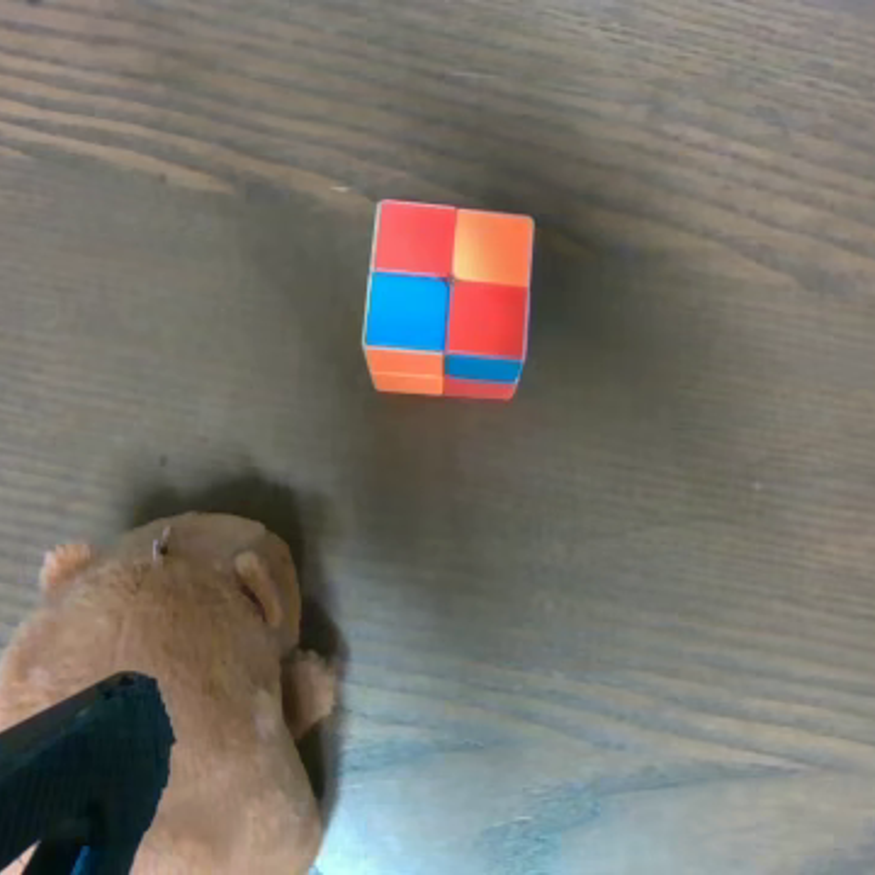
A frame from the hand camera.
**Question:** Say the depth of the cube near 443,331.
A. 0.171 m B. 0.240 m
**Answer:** B

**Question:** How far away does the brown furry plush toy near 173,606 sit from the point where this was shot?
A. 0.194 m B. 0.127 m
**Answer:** A

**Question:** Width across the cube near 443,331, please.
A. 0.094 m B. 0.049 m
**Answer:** B

